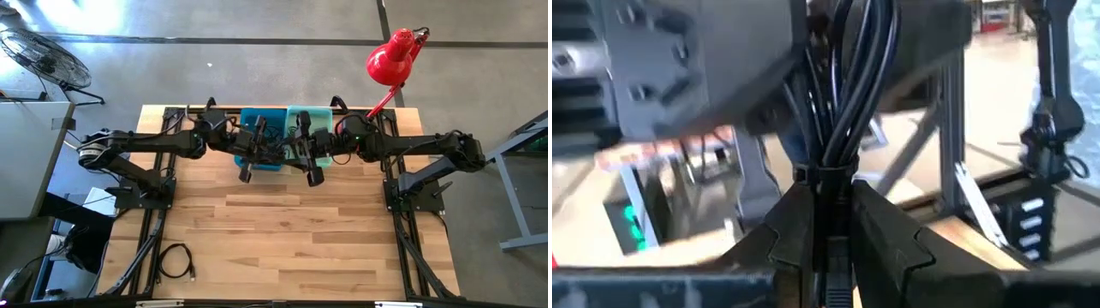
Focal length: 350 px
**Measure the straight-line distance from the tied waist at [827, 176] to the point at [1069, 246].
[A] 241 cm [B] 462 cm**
[A] 241 cm

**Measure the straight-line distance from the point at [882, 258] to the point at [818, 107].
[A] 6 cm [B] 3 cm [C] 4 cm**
[C] 4 cm

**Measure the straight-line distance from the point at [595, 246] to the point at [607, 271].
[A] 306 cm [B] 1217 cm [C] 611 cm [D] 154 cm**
[A] 306 cm

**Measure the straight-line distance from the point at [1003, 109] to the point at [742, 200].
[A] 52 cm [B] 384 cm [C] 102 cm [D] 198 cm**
[B] 384 cm

